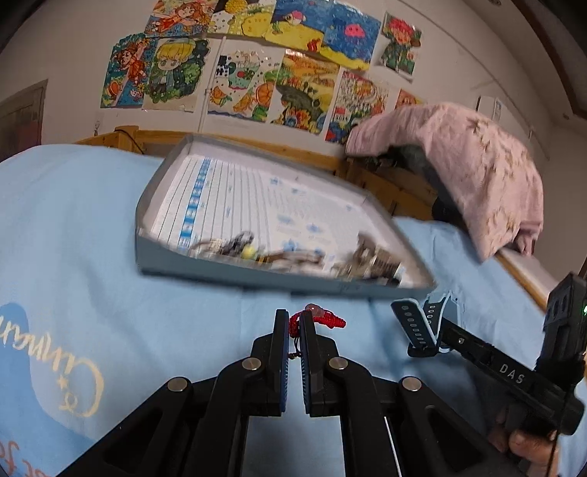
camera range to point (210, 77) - 80.5 cm.
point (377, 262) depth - 24.3 cm.
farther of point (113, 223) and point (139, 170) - Point (139, 170).
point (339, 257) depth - 28.0 cm.
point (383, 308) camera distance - 24.4 cm.
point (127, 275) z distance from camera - 16.1 cm.
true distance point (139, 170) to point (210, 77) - 85.0 cm.
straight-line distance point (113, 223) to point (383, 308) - 29.2 cm.
